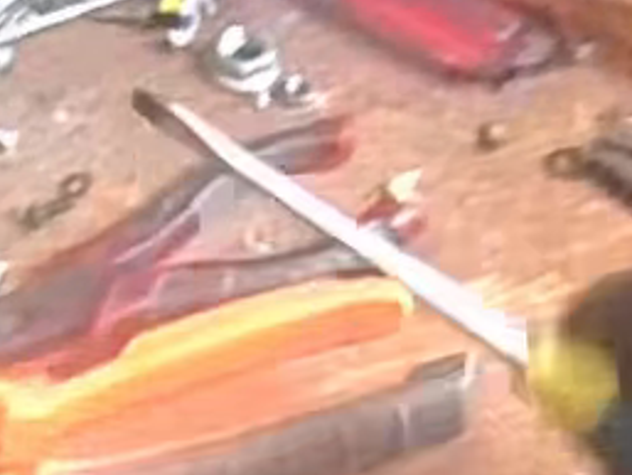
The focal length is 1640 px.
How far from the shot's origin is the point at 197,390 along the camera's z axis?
0.436 meters

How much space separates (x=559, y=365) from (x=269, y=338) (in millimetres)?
115

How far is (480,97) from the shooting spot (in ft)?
1.664

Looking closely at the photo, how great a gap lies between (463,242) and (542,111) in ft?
0.187

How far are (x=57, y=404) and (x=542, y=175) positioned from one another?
0.162 meters

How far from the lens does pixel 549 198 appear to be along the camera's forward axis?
0.485 metres

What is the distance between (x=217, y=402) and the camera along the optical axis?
43.7 cm

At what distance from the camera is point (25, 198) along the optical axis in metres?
0.480

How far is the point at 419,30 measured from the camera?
521 mm

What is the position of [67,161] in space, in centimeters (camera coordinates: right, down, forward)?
(-7.4, -2.3, 48.9)

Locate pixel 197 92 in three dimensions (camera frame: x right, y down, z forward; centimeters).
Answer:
(-3.6, -4.4, 50.2)

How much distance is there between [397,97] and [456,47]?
0.089 ft

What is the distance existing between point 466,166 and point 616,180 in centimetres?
4.3

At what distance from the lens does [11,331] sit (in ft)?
1.459

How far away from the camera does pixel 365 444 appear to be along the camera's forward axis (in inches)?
16.39

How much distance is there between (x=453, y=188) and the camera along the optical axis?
0.483 metres

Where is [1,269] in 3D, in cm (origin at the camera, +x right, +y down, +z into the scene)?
(-8.9, 0.9, 46.2)

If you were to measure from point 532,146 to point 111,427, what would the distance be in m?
0.155
